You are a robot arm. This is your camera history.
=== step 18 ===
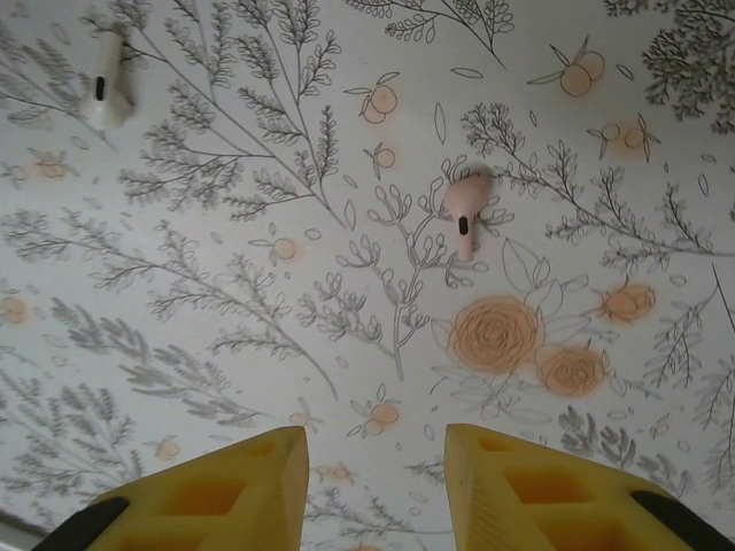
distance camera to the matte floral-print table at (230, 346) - 8 inches.
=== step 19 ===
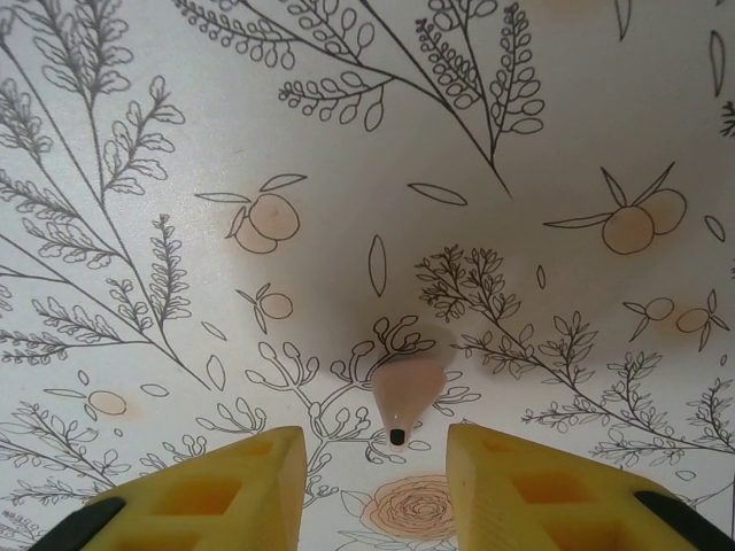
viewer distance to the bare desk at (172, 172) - 3 inches.
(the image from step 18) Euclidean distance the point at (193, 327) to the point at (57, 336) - 3 inches.
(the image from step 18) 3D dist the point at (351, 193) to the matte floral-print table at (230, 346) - 4 inches.
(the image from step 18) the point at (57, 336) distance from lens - 8 inches.
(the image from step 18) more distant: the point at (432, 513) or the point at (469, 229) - The point at (432, 513).
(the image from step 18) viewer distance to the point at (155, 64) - 6 inches.
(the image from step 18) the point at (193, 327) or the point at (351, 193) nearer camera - The point at (351, 193).
